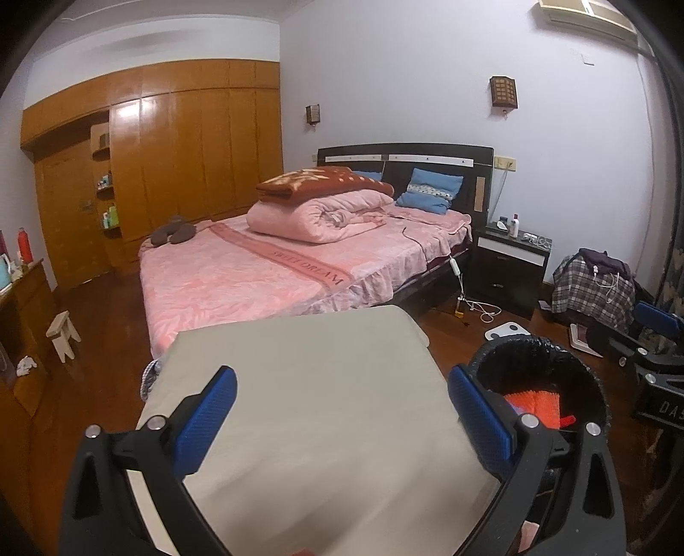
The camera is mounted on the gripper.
Which is closer: the spot at pixel x=429, y=235, the spot at pixel x=193, y=128?
A: the spot at pixel x=429, y=235
B: the spot at pixel x=193, y=128
A: the spot at pixel x=429, y=235
Please identify which of the spot at pixel x=284, y=225 and the spot at pixel x=180, y=442 is nearest the camera.
A: the spot at pixel x=180, y=442
B: the spot at pixel x=284, y=225
A: the spot at pixel x=180, y=442
What distance is there between the spot at pixel x=429, y=235 and the spot at pixel x=180, y=442?
A: 0.73 meters
B: 6.63 meters
C: 1.52 meters
D: 3.17 meters
C: 1.52 meters
Please tell me the depth of the spot at pixel x=237, y=358 as seen from the camera.
A: 0.86 meters
B: 0.50 meters
B: 0.50 meters
